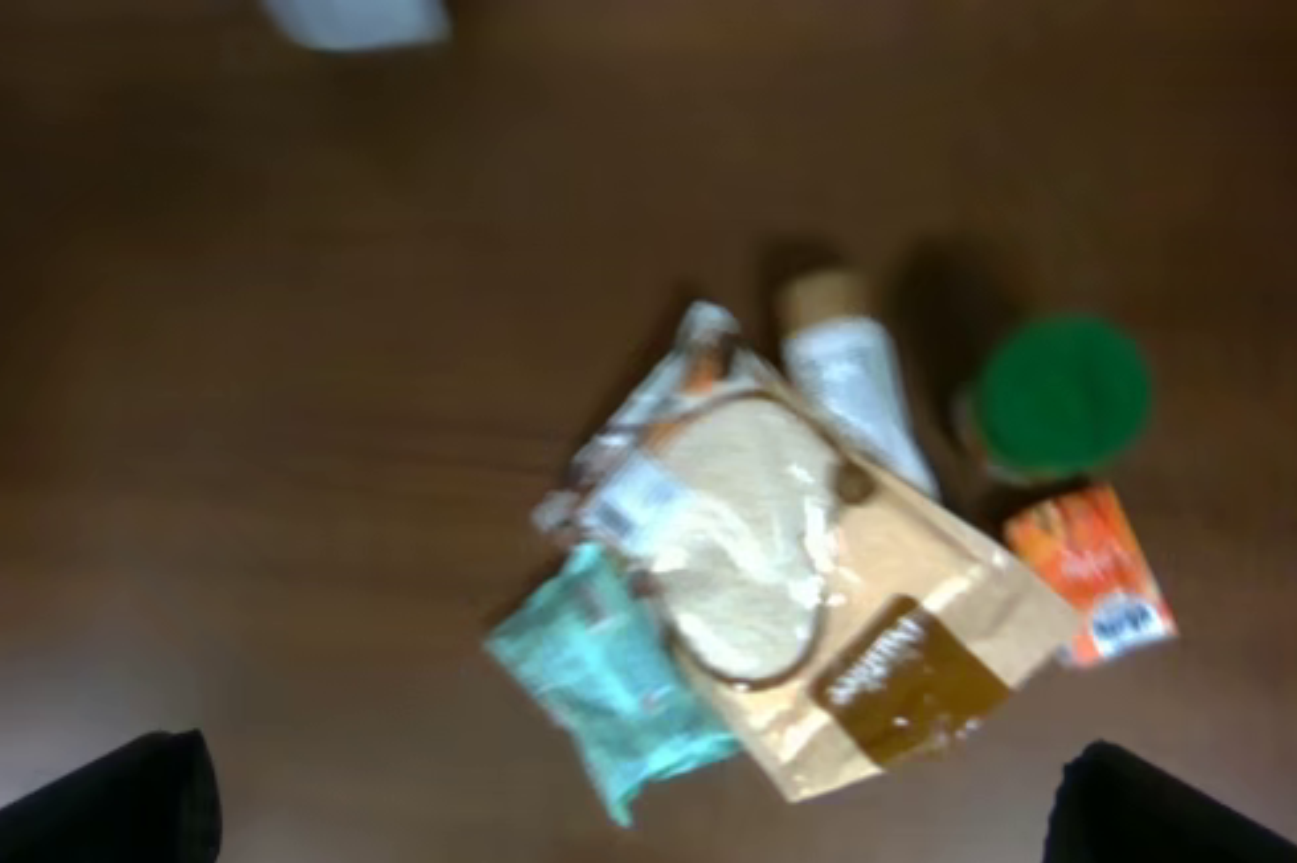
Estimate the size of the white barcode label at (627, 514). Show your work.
Actual span ≈ 4.9 cm
Endpoints: (608, 541), (662, 469)
Span in pixels = √((662 − 608)² + (541 − 469)²) = 90 px
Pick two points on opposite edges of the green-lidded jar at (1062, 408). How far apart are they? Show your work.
Actual span ≈ 6.5 cm
Endpoints: (1007, 339), (1104, 461)
Span in pixels = √((1104 − 1007)² + (461 − 339)²) = 156 px
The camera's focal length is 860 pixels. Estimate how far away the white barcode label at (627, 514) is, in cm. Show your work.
Depth = focal length × actual span ÷ span in pixels = 860 × 4.9 ÷ 90 = 46.8 cm
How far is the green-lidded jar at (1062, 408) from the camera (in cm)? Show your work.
Depth = focal length × actual span ÷ span in pixels = 860 × 6.5 ÷ 156 = 35.8 cm
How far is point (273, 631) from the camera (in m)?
0.505
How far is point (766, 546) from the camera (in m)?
0.426
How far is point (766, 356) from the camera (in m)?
0.471
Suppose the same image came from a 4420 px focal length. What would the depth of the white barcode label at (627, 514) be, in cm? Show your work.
Depth = focal length × actual span ÷ span in pixels = 4420 × 4.9 ÷ 90 = 240.6 cm
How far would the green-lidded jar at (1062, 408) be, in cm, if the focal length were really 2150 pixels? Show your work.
Depth = focal length × actual span ÷ span in pixels = 2150 × 6.5 ÷ 156 = 89.6 cm
